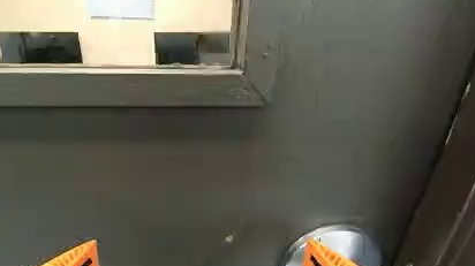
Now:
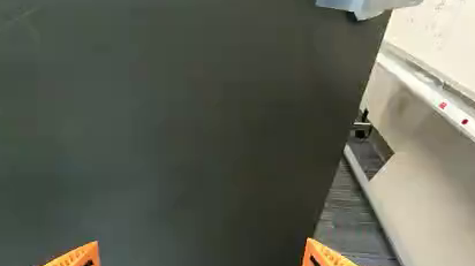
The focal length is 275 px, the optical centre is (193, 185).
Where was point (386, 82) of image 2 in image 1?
hidden
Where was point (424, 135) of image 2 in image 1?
hidden
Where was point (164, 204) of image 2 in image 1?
hidden
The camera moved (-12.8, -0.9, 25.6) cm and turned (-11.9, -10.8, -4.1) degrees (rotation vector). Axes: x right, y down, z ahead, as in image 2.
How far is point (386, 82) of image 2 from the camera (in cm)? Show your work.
Match in image 1: hidden, so can't triangulate
Depth ≈ 177.8 cm
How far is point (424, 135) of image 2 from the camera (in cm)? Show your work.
Match in image 1: hidden, so can't triangulate
Depth ≈ 117.6 cm
